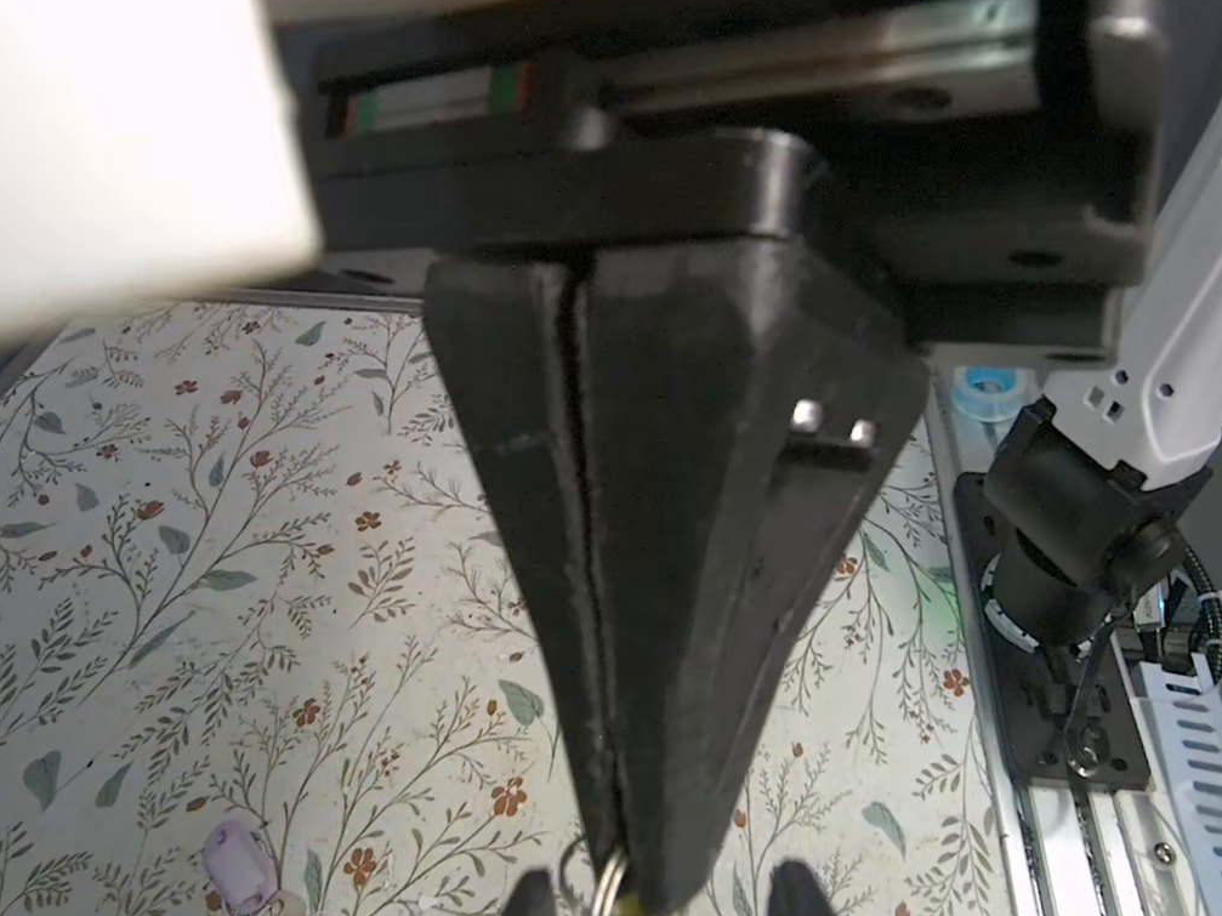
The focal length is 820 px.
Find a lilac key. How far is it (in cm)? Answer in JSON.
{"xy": [240, 864], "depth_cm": 40.0}
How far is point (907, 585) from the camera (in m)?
0.511
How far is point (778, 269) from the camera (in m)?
0.075
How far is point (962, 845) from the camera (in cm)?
40.8
